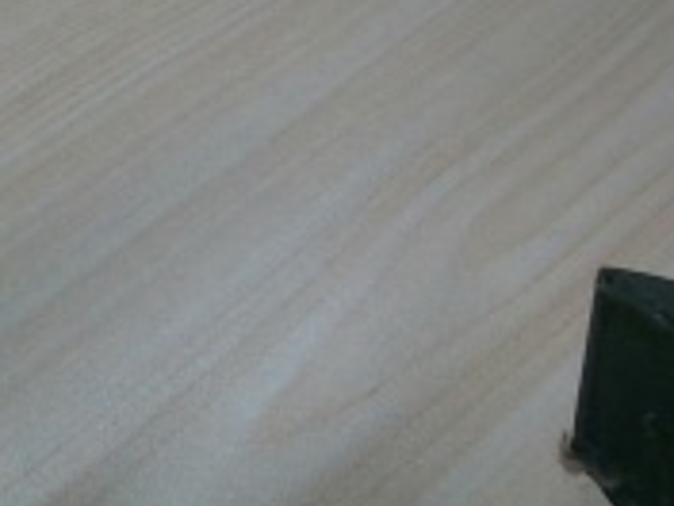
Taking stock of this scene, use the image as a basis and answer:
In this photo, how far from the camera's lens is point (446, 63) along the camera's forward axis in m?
0.185

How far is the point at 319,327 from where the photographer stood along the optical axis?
147mm

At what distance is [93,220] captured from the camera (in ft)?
0.497

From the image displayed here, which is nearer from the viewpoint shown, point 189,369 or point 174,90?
point 189,369

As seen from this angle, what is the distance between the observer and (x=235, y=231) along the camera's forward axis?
0.155 meters

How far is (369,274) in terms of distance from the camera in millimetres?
155

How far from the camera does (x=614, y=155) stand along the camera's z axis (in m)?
0.178

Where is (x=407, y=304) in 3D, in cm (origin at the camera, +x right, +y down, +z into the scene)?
(1.2, 0.9, 15.2)

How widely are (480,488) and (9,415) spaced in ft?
0.252

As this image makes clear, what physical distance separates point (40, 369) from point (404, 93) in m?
0.094

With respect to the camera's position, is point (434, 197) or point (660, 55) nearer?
point (434, 197)

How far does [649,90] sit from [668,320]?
0.369ft

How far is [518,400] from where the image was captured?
0.146 metres

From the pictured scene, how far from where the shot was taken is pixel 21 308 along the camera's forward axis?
0.140 meters

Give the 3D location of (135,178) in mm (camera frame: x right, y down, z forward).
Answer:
(-39, -15, 158)

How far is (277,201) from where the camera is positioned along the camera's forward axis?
0.524ft

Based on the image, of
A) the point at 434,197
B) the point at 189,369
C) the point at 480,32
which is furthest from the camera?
the point at 480,32

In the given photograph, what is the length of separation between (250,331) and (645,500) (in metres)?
0.071

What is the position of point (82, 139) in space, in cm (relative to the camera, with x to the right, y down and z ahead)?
(-5.1, -2.3, 16.1)

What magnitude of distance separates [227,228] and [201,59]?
0.142 ft

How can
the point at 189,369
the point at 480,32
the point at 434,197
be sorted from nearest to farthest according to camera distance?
the point at 189,369, the point at 434,197, the point at 480,32

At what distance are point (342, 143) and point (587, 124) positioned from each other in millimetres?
51

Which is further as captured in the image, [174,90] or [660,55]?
[660,55]
